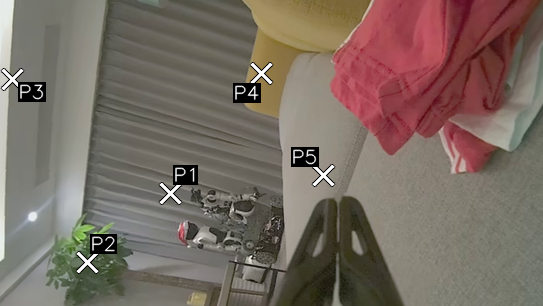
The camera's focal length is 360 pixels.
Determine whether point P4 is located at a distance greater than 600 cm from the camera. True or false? False.
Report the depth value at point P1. Approximately 416 cm.
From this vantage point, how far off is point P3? Approximately 318 cm.
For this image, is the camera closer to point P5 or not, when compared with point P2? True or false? True.
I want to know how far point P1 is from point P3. Approximately 167 cm.
